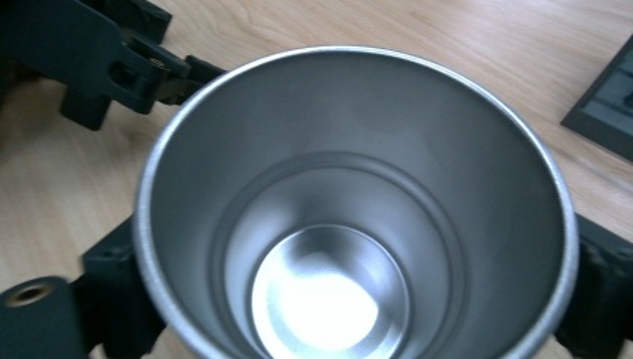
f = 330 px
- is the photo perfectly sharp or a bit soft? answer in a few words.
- a bit soft and grainy
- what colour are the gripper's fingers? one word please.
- black
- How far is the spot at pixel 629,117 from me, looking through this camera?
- approximately 167 mm
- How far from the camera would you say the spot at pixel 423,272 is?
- approximately 99 mm
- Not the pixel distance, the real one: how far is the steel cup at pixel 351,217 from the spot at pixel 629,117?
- approximately 166 mm
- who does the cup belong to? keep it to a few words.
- can't tell from the photo
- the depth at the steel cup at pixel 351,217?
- approximately 113 mm
